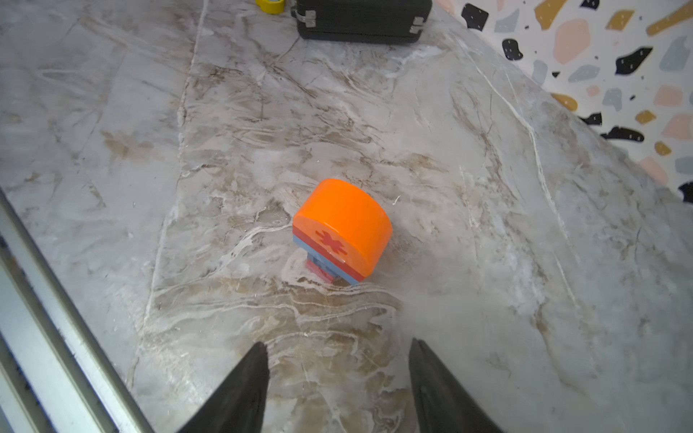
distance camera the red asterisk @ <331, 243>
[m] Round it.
0.16 m
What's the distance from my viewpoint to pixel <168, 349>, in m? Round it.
0.21 m
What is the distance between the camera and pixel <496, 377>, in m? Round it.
0.25 m
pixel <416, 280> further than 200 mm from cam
yep
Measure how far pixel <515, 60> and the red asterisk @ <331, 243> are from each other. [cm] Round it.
59 cm
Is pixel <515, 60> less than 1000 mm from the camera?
yep
